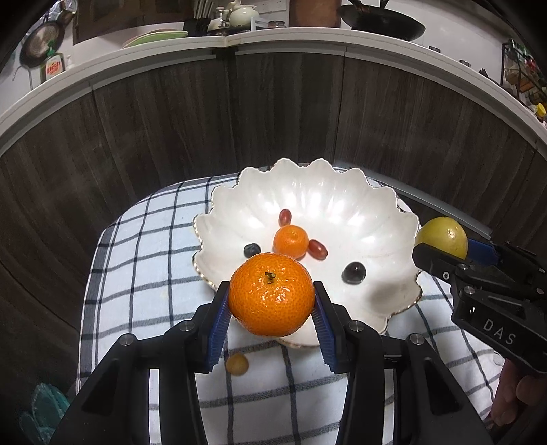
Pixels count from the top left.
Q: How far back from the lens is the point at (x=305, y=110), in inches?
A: The point at (x=305, y=110) is at a depth of 20.7 in.
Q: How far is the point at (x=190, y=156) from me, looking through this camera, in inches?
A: The point at (x=190, y=156) has a depth from the camera of 23.8 in.
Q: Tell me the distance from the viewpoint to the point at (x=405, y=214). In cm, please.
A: The camera sees the point at (x=405, y=214) at a depth of 25.1 cm.
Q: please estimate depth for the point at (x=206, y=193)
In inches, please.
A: Seen from the camera, the point at (x=206, y=193) lies at a depth of 15.2 in.
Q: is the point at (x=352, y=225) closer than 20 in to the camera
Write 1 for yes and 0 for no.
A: 1
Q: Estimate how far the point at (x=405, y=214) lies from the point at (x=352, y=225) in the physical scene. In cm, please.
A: As the crow flies, the point at (x=352, y=225) to the point at (x=405, y=214) is 8.7 cm.
